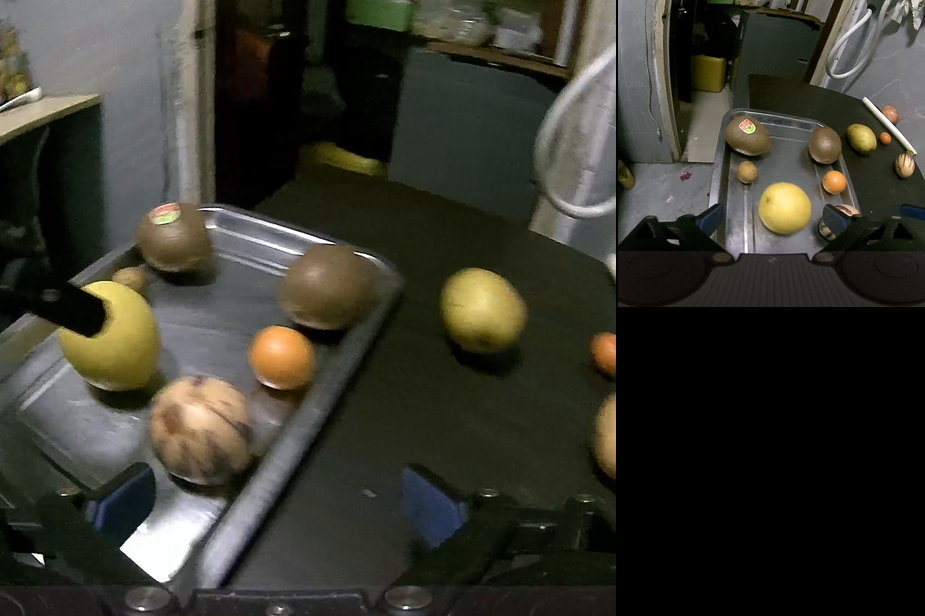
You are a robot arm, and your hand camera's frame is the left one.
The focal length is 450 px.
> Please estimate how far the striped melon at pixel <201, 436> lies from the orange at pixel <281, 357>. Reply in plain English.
Just about 7.0 cm.
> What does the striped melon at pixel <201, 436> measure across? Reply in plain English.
Best guess: 4.6 cm.
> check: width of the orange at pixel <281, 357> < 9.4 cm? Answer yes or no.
yes
